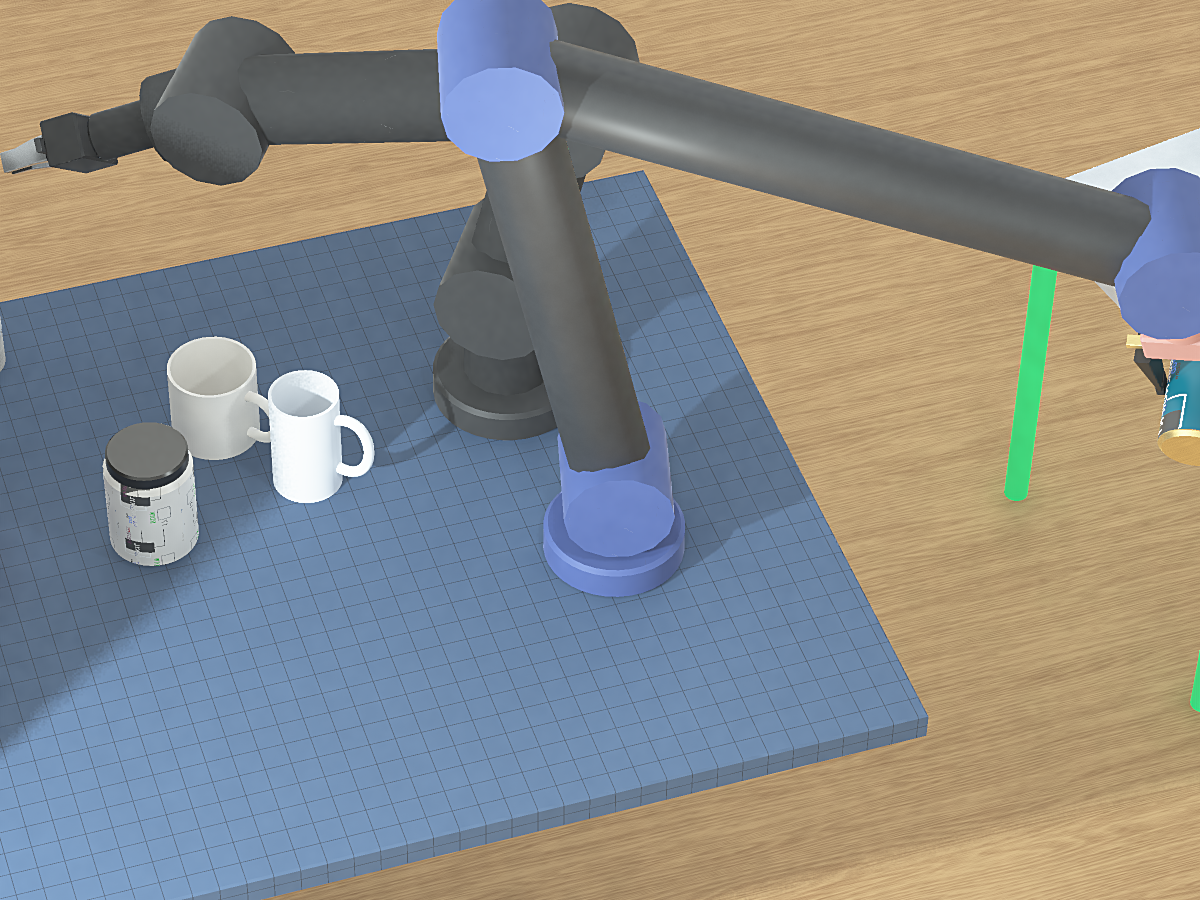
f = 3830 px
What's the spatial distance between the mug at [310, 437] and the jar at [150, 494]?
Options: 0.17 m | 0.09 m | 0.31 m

0.17 m

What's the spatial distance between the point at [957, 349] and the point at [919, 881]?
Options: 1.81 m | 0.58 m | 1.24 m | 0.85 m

0.85 m

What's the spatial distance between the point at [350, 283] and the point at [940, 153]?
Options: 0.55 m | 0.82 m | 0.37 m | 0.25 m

0.82 m

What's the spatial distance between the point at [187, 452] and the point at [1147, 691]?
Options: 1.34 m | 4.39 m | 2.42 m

1.34 m

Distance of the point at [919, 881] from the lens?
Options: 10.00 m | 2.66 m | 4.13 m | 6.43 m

4.13 m

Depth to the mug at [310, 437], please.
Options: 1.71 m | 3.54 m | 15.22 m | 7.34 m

3.54 m

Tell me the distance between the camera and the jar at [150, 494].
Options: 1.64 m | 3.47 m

3.47 m

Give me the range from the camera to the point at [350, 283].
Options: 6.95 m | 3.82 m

3.82 m

